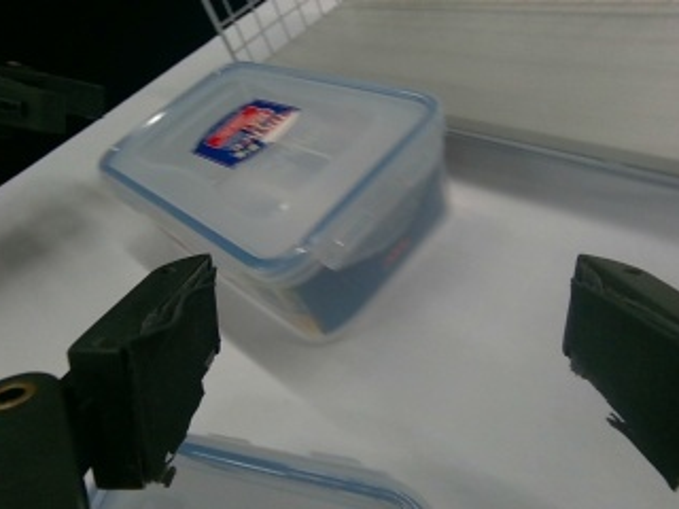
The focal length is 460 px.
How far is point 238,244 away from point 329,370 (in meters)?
0.075

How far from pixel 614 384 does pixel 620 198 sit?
7.25 inches

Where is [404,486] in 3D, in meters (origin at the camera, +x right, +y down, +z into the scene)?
(0.025, 0.090, 0.178)

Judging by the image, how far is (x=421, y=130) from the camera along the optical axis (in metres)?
0.206

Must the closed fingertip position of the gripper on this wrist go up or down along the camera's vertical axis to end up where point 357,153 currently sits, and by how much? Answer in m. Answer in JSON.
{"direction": "up", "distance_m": 0.052}

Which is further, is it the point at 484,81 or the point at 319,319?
the point at 484,81

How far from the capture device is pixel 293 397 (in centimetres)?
21.8

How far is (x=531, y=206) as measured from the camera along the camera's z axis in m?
0.245

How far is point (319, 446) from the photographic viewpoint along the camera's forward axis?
0.199 m

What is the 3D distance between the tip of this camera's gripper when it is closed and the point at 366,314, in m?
0.126

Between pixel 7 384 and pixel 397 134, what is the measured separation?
17.7cm

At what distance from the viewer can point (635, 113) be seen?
0.245 metres

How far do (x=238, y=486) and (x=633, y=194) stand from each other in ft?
0.770

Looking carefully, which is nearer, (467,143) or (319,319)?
(319,319)

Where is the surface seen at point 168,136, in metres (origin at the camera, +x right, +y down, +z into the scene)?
(-0.103, -0.071, 0.280)

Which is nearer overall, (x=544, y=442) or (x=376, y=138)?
(x=544, y=442)

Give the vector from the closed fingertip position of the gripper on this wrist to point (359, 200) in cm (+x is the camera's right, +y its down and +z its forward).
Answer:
(-0.3, -2.9, 8.3)

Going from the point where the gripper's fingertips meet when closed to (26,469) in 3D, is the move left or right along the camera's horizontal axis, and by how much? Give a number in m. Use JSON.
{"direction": "left", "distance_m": 0.047}

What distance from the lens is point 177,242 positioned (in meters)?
0.328

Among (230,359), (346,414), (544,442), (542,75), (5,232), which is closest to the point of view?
(544,442)

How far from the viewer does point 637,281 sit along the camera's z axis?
8.0cm

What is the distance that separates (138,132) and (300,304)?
0.178 meters

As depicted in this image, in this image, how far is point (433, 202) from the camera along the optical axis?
239 mm

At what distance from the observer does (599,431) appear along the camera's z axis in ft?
0.547

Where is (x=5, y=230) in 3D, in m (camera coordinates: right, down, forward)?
(-0.300, -0.022, 0.420)

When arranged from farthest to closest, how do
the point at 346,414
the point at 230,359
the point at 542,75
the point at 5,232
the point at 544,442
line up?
the point at 5,232 → the point at 542,75 → the point at 230,359 → the point at 346,414 → the point at 544,442

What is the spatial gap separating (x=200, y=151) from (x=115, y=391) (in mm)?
209
